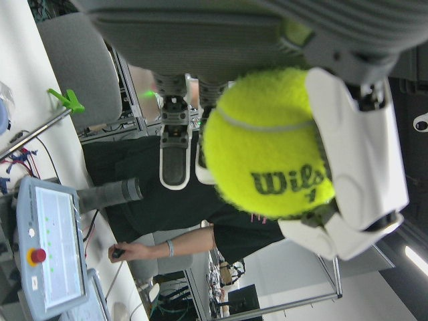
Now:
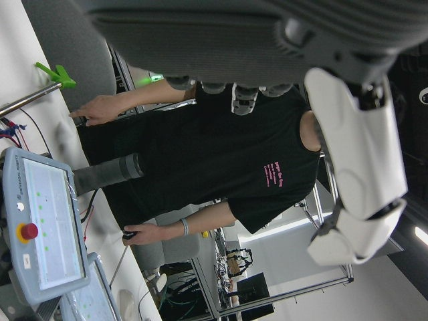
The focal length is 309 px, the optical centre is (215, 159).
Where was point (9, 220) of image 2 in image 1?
[21, 245]
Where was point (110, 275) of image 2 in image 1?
[106, 288]
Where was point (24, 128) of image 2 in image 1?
[35, 153]
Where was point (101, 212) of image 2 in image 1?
[101, 230]
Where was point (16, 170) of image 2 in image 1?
[29, 199]
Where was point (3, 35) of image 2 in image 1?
[21, 66]
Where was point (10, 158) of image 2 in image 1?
[24, 187]
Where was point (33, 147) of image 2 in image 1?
[43, 171]
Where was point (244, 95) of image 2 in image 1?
moved
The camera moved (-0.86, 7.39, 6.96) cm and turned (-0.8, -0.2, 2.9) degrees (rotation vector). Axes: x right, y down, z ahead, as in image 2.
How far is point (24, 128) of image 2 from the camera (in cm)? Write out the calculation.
Same point in image 1: (35, 153)
Lens distortion: small
Corrected for the turn = (35, 153) rotated by (0.8, 0.2, -2.9) degrees = (36, 158)
Disparity in y = 158 - 128 = 30 px
Pixels from centre = 158 - 159 = -1 px
Depth = (focal length · move down - pixels from centre · move ahead) / disparity = (309 · 7.39 - (-1) · 6.96) / 30 = (2283.51 - (-6.96)) / 30 = 2290.47 / 30 = 76.3 cm
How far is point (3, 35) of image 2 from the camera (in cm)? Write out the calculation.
Same point in image 1: (21, 66)
Lens distortion: small
Corrected for the turn = (21, 66) rotated by (0.8, 0.2, -2.9) degrees = (17, 71)
Disparity in y = 71 - 35 = 36 px
Pixels from centre = 71 - 159 = -88 px
Depth = (focal length · move down - pixels from centre · move ahead) / disparity = (309 · 7.39 - (-88) · 6.96) / 36 = (2283.51 - (-612.48)) / 36 = 2895.99 / 36 = 80.4 cm
